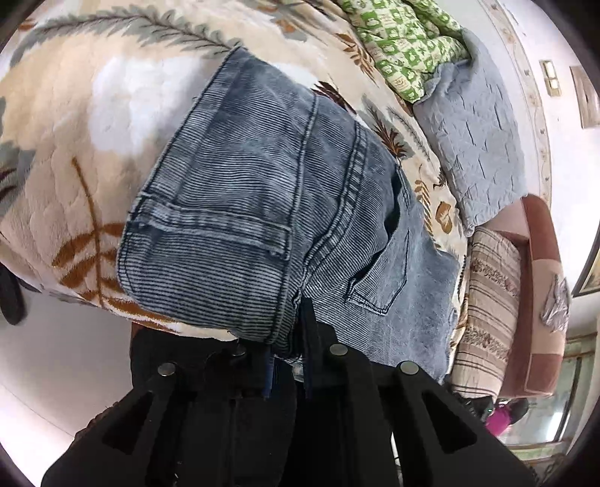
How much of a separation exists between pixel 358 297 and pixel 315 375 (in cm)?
10.4

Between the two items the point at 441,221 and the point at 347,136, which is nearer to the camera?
the point at 347,136

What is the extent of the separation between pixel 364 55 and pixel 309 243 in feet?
1.492

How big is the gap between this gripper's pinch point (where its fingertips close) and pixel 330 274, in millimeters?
31

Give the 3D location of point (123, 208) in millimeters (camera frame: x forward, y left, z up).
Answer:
(103, 92, 20)

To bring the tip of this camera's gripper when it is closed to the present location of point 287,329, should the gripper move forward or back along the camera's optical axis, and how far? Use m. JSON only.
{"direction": "back", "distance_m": 0.030}

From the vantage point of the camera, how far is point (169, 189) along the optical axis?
0.298 ft

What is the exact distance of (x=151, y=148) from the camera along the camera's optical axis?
0.110 m

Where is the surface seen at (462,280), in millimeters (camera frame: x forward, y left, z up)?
(612, -590, -122)

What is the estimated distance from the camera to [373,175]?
165 millimetres

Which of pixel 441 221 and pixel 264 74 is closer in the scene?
pixel 264 74

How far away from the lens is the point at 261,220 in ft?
0.336

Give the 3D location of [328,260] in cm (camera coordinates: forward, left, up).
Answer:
(13.6, -2.3, -1.0)

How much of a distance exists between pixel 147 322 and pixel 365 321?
0.165m

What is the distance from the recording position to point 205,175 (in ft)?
0.326

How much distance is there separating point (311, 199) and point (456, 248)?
68.0cm

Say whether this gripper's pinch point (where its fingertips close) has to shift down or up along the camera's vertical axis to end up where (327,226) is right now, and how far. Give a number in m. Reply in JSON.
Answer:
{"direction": "up", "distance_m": 0.045}

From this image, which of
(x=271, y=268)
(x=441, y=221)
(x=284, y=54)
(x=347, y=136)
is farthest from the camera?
(x=441, y=221)

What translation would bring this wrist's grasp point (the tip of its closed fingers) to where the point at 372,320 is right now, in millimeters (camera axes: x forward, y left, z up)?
(50, -72, -31)

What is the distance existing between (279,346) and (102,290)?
0.363 feet

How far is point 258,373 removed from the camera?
0.071 meters

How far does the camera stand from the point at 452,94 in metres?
0.372

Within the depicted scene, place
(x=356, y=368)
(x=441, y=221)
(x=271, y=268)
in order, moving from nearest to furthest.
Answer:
(x=356, y=368) < (x=271, y=268) < (x=441, y=221)

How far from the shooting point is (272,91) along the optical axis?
116 millimetres

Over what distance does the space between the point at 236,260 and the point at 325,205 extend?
66mm

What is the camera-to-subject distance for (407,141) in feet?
1.290

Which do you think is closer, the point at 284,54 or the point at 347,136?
the point at 347,136
